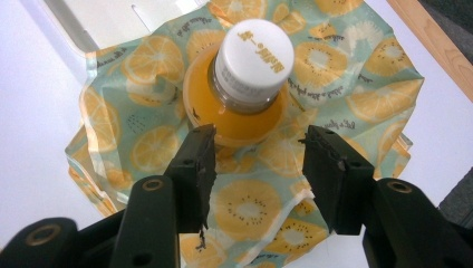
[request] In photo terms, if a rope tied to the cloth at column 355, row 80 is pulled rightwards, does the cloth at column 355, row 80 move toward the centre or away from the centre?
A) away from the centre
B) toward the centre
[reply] A
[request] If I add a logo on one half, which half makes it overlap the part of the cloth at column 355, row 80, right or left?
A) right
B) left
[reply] A
